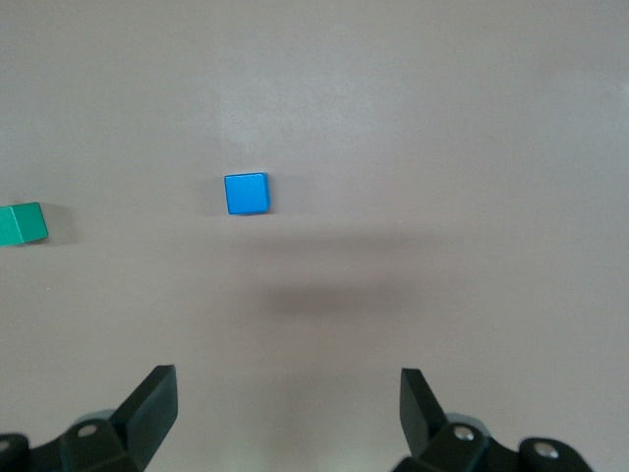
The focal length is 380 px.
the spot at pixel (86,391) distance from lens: 22.9in
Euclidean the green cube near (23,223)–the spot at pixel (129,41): 10.9in
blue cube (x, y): (247,194)
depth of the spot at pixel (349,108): 20.1in
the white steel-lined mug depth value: can't see any white steel-lined mug
